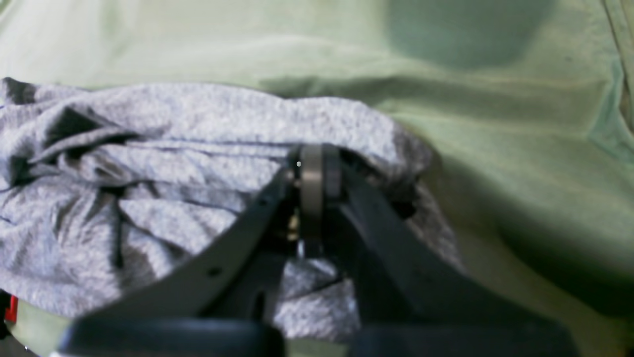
> Estimate the camera's range to the T-shirt at (173, 148).
It's roughly 15.1 centimetres from the lens.
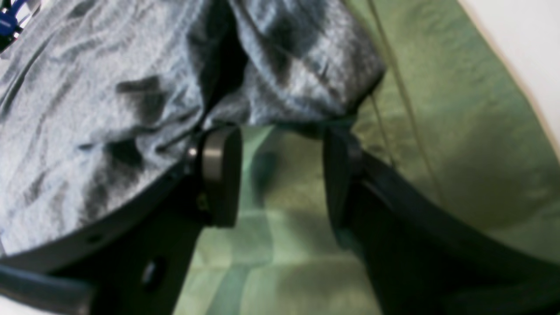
> Estimate the camera's range to the point at (172, 23).
It's roughly 19.1 centimetres from the lens.
